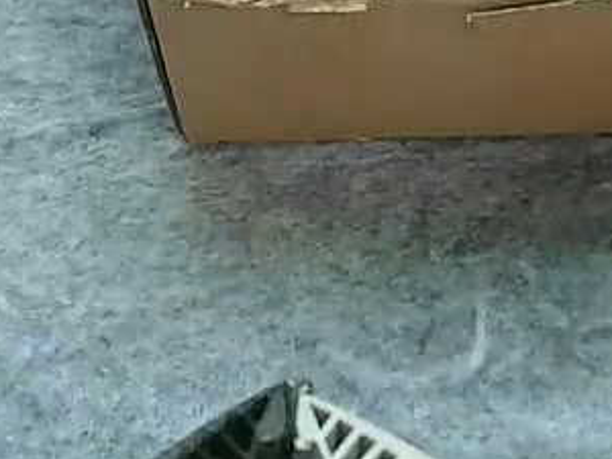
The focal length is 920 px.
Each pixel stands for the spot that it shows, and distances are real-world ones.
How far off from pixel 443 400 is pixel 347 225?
42 millimetres

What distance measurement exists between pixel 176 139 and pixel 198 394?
5.8 cm

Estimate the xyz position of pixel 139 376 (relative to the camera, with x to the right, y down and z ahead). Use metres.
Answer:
(-0.032, 0.028, 0.176)

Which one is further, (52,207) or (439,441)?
(52,207)

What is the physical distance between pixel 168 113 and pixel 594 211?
9.4cm

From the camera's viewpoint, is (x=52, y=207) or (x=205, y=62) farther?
(x=52, y=207)

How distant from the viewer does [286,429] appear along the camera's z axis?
0.118m

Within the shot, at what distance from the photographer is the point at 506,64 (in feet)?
0.565

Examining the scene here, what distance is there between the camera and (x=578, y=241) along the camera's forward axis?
0.186 m

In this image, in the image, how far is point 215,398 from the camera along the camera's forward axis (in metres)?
0.174

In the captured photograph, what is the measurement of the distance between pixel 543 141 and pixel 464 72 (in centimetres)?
3.3

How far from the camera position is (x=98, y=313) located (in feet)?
0.600

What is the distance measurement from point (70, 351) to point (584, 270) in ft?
0.337

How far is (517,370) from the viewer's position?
173 millimetres

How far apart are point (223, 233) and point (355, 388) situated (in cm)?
4.3

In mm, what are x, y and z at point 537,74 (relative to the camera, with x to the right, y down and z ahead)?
(44, -30, 175)

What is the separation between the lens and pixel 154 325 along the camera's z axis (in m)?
0.181

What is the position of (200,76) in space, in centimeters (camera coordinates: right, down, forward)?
(-2.0, -2.9, 17.5)

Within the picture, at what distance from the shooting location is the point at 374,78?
0.176 meters

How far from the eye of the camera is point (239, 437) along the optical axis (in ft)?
0.388

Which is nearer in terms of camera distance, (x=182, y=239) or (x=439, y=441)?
(x=439, y=441)
